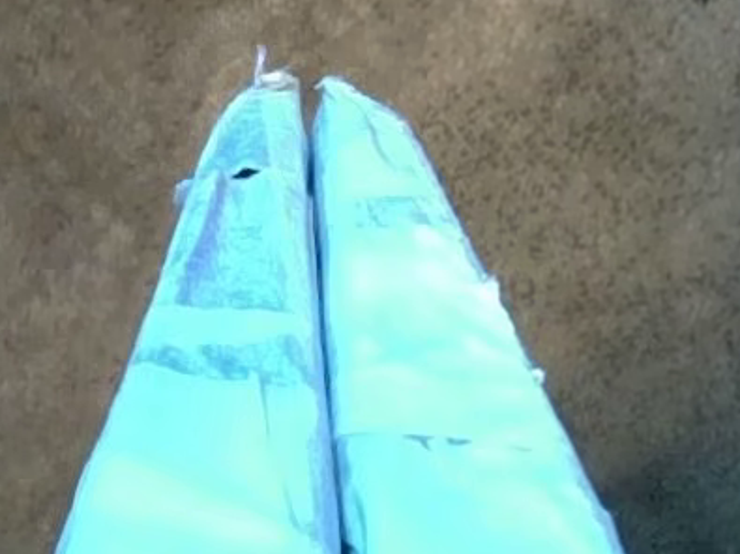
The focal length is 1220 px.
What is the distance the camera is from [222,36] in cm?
52.1

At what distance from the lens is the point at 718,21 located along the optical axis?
55.2 cm

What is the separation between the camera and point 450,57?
53.8 centimetres

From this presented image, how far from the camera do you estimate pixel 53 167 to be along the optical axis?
521mm

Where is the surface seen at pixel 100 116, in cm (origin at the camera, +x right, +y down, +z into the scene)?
(-11.9, -7.0, 52.0)

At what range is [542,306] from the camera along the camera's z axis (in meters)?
0.567

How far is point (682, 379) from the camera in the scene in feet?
1.918

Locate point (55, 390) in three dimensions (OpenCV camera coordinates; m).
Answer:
(-0.144, 0.052, 0.542)

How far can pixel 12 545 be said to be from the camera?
55.4 centimetres

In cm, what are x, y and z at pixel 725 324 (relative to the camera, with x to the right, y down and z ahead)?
(15.8, 2.0, 58.2)

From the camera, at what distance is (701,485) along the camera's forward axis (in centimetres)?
59.7

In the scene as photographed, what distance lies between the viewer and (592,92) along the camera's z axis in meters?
0.550
